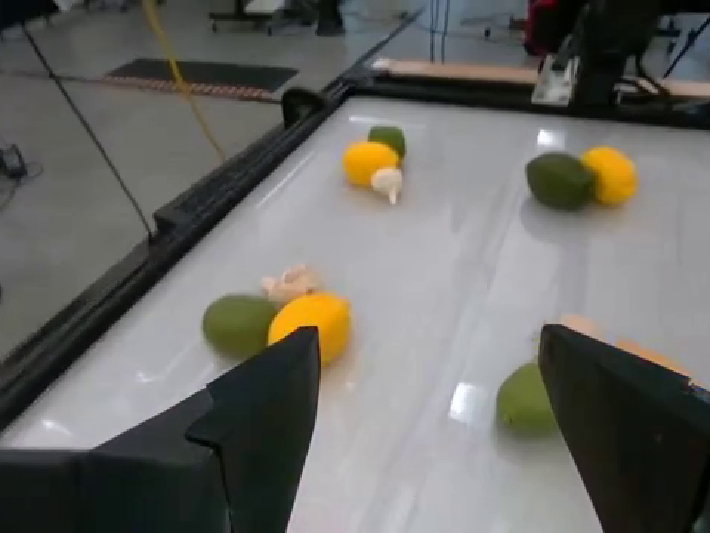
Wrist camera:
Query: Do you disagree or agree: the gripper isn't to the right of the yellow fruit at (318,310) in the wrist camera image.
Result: disagree
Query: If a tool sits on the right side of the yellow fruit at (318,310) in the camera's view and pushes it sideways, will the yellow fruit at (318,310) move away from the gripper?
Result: yes
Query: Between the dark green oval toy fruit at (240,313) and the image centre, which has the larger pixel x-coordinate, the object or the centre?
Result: the centre
